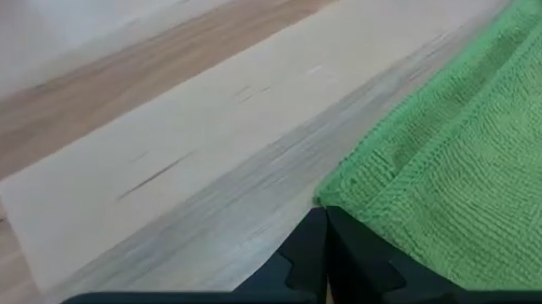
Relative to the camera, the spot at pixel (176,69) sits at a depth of 14.2 cm.
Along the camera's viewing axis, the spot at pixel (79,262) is 10.6 cm out.
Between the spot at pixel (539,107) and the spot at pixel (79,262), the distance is 16.6 cm.
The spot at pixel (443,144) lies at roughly 11.8 cm from the camera.
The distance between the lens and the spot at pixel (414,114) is 12.5 cm.
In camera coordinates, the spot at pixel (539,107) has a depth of 12.4 cm.
